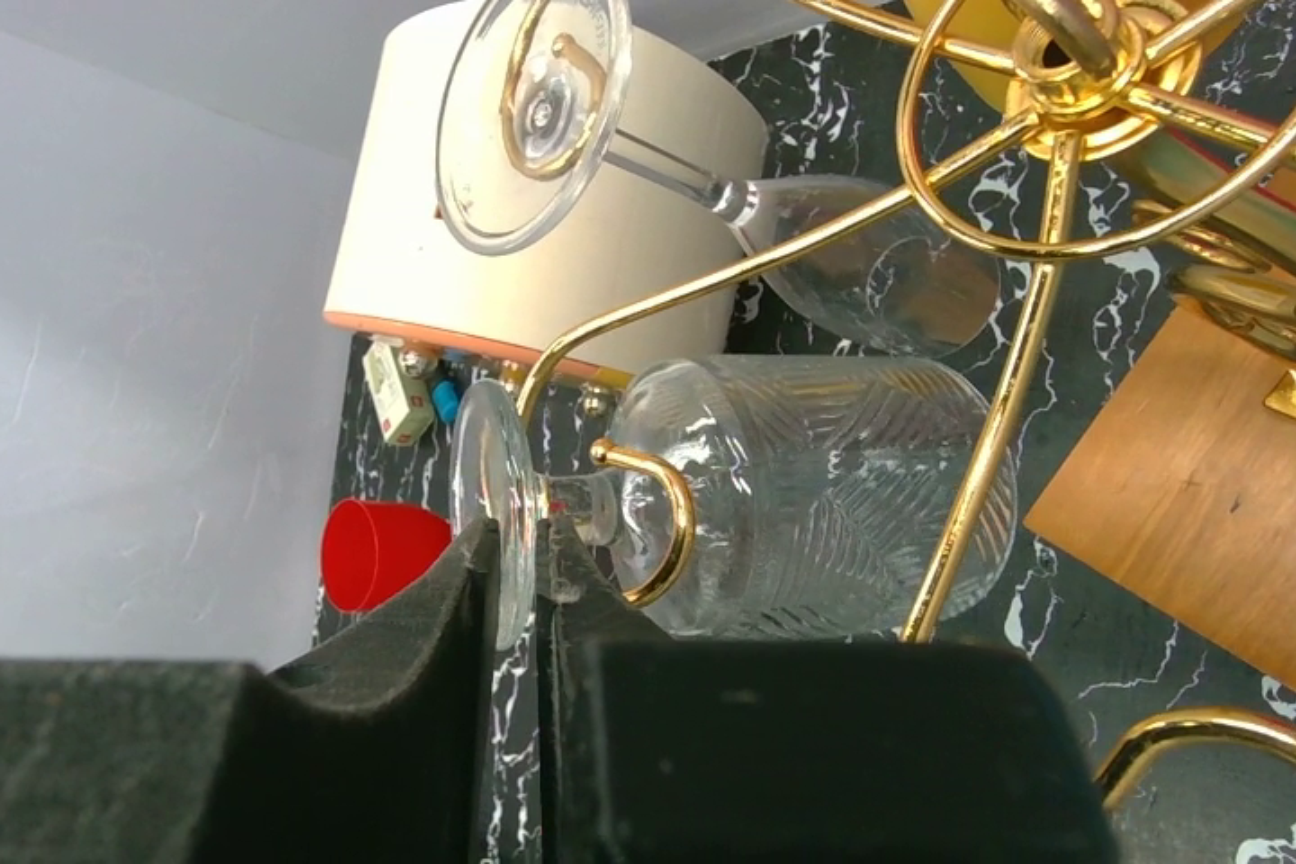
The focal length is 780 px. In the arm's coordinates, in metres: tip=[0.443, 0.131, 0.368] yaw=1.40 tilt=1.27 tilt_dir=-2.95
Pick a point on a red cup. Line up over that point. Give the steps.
Red cup: at (387, 539)
Where the gripper would land: (1070, 580)
Gap right in the image ≈ -0.374 m
Gap up in the image ≈ 0.040 m
Image right, in the arm's axes = (cos(yaw), sin(yaw)) = (cos(1.40), sin(1.40)) = (0.170, 0.985)
Image up, in the arm's axes = (-sin(yaw), cos(yaw)) = (-0.985, 0.170)
Move = gap right · image right + gap up · image up = -0.374 · (0.170, 0.985) + 0.040 · (-0.985, 0.170) = (-0.103, -0.362) m
New position = tip + move = (0.443, 0.131) + (-0.103, -0.362) = (0.340, -0.231) m
Length of the move = √((-0.103)² + (-0.362)²) = 0.376 m
Lined up to begin with (within 0.02 m)? 0.376 ≥ 0.02, so no
